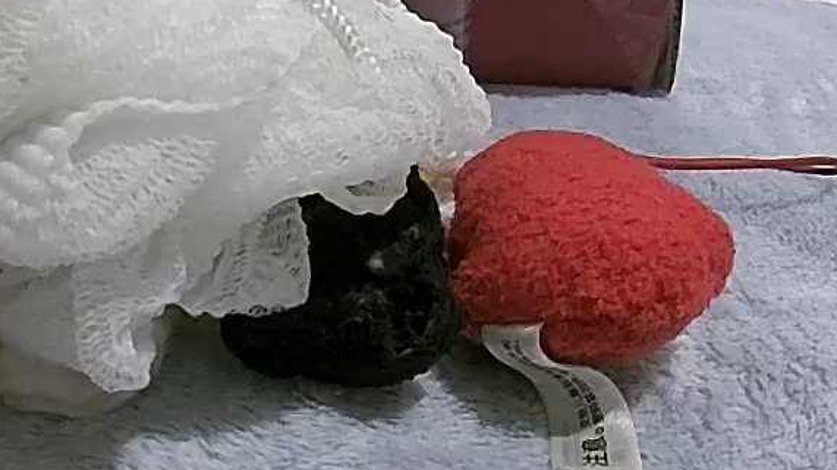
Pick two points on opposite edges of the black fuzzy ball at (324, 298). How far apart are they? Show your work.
Physical span ≈ 3.6 cm
Endpoints: (219, 326), (448, 267)
Apparent span = sqrt((448 - 219)^2 + (326 - 267)^2) = 236 px
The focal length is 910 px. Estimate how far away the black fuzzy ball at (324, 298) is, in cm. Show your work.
Depth = focal length * physical span / apparent span = 910 * 3.6 / 236 = 13.9 cm
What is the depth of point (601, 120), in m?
0.244
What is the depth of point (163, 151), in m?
0.090
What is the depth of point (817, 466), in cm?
12.7
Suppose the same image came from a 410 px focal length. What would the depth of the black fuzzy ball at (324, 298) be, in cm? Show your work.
Depth = focal length * physical span / apparent span = 410 * 3.6 / 236 = 6.3 cm
